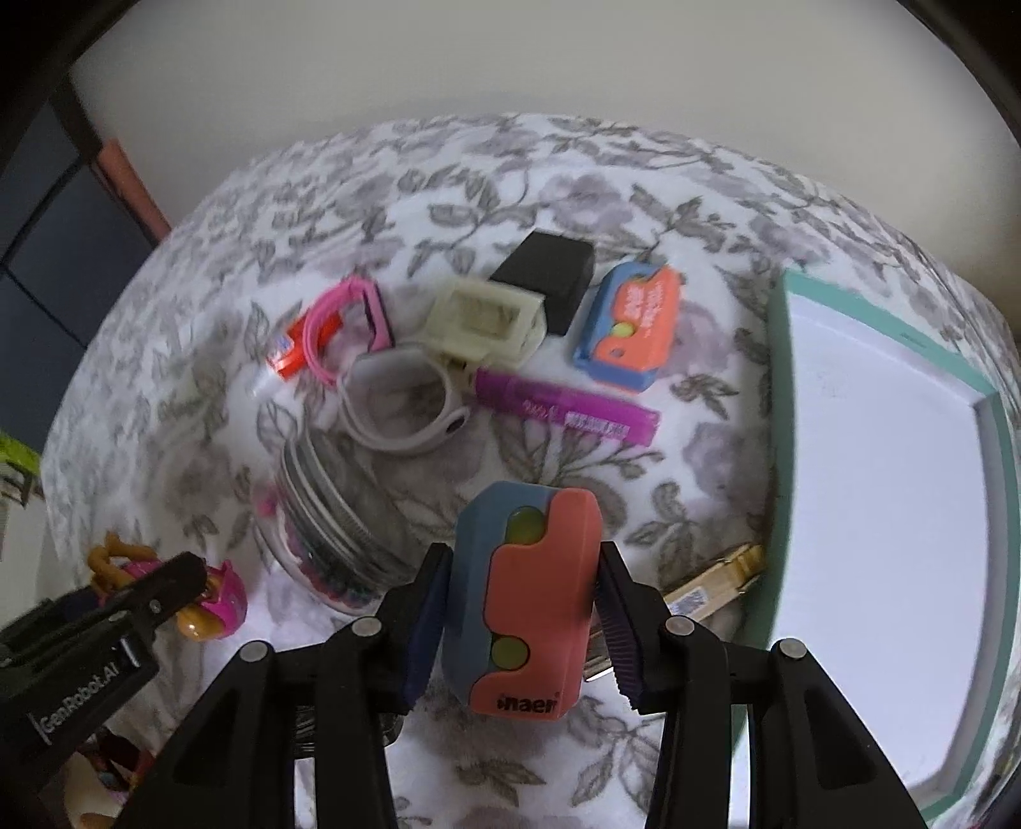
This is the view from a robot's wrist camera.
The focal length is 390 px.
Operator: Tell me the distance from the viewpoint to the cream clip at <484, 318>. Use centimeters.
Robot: 17.7 centimeters
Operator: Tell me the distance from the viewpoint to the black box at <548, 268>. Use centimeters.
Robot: 17.9 centimeters
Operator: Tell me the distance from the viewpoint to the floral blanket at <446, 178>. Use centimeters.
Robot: 27.7 centimeters
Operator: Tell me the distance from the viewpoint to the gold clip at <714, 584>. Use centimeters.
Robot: 12.4 centimeters
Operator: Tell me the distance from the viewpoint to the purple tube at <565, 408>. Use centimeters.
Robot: 16.3 centimeters
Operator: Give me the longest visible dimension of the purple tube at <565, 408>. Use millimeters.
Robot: 83 millimeters
